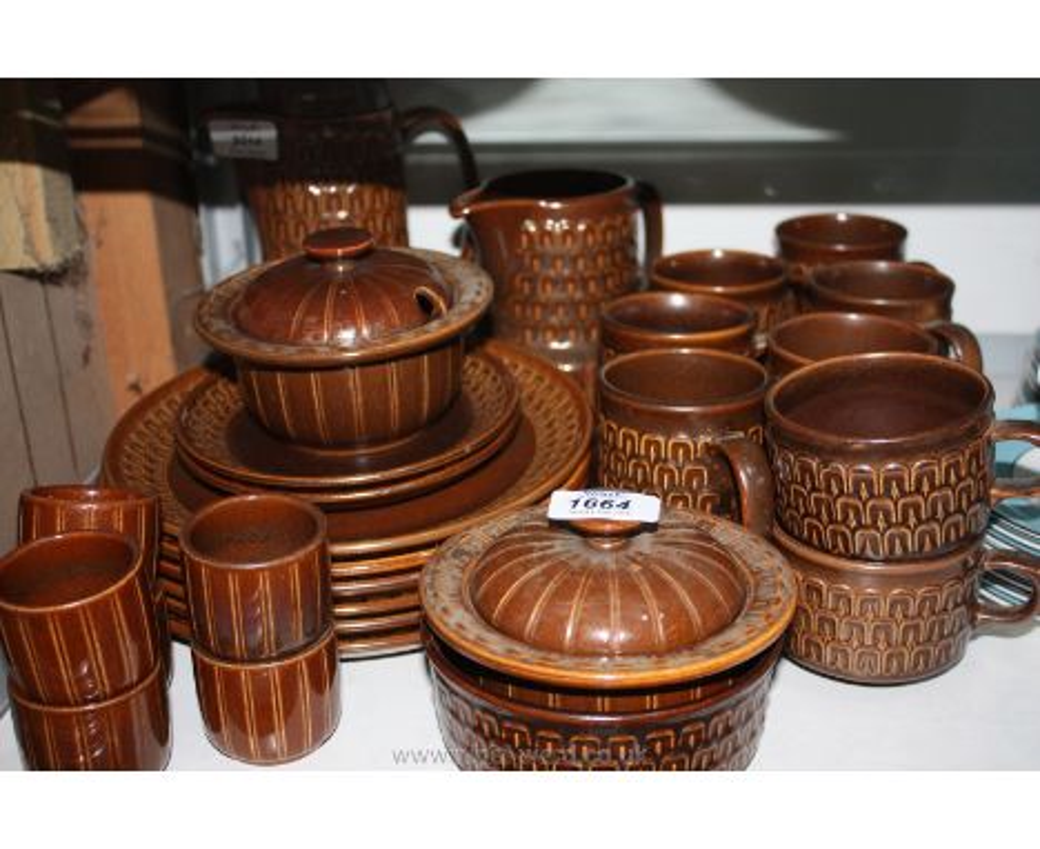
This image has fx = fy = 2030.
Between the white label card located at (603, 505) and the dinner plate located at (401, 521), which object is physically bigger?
By real-world size, the winner out of the dinner plate located at (401, 521) and the white label card located at (603, 505) is the dinner plate.
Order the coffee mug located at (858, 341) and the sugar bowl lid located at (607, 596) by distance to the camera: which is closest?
Comparing the coffee mug located at (858, 341) with the sugar bowl lid located at (607, 596), the nearer to the camera is the sugar bowl lid.
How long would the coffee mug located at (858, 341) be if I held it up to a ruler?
At its longest, the coffee mug located at (858, 341) measures roughly 4.5 inches.
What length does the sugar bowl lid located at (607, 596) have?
At its longest, the sugar bowl lid located at (607, 596) measures roughly 6.5 inches.
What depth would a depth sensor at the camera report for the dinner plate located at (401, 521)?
In camera coordinates, the dinner plate located at (401, 521) has a depth of 40.5 inches.
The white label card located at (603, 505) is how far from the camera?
Measured from the camera, the white label card located at (603, 505) is 36.3 inches away.
